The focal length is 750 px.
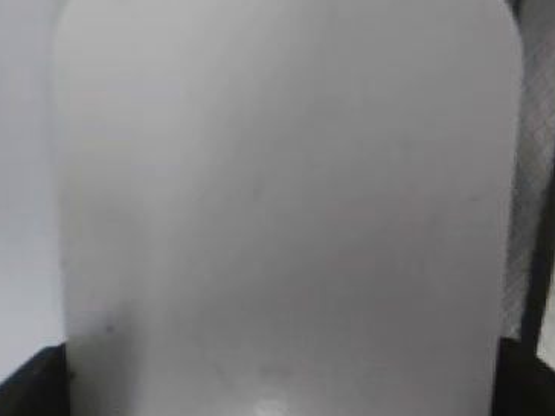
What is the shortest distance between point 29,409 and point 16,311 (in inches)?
2.88

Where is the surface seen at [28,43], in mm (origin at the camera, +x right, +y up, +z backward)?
(-49, 32, -149)

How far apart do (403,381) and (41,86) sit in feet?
0.306

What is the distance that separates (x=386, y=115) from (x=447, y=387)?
0.128ft

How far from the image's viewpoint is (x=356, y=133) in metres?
0.098

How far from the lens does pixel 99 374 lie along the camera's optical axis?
0.107m

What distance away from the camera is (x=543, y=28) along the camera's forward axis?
0.133m

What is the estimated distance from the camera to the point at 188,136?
99mm

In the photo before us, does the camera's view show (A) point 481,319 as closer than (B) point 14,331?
Yes

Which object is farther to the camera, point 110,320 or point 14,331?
point 14,331

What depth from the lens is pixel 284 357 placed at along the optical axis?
0.338ft

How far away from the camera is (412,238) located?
0.328 ft

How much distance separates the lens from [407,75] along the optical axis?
0.316 feet

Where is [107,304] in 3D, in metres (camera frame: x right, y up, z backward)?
(-0.024, -0.013, -0.104)

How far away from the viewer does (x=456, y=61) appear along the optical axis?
9.6 centimetres

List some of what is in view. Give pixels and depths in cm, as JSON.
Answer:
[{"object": "eraser", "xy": [278, 233], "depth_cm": 10.0}]

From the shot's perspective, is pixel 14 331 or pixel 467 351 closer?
pixel 467 351

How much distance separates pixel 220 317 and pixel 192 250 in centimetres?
1.0
